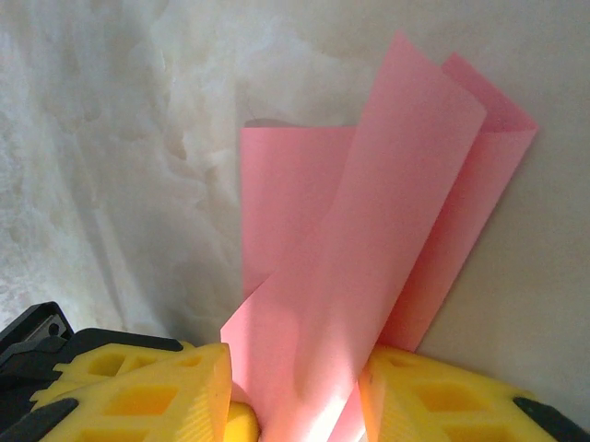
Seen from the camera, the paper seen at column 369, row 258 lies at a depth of 8.2 cm.
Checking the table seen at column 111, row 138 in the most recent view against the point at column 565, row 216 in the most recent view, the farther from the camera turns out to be the table seen at column 111, row 138 in the most recent view.
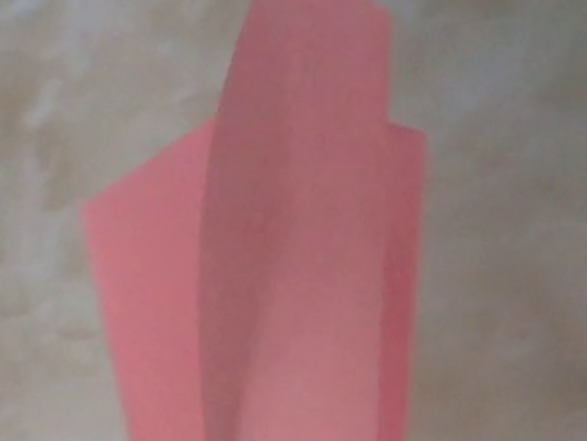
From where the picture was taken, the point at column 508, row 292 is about 23.4 cm away.
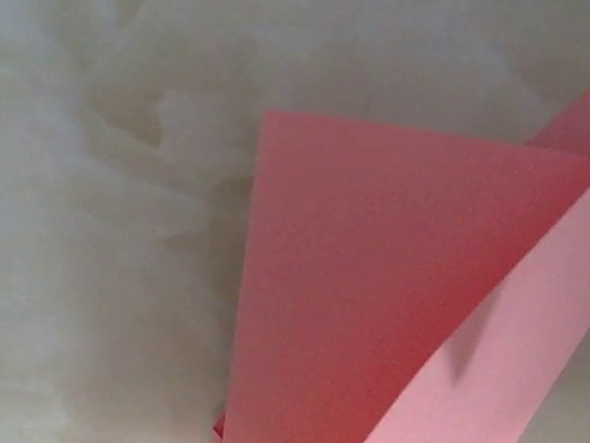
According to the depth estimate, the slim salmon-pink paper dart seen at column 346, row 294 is 10.4 cm from the camera.
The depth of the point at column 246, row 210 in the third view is 11.1 cm.
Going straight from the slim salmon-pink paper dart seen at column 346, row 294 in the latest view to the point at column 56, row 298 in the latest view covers 5.2 cm.
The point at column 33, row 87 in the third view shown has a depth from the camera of 10.9 cm.
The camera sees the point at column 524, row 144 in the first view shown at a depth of 6.4 cm.
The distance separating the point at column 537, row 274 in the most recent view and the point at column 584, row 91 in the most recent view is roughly 3.6 cm.
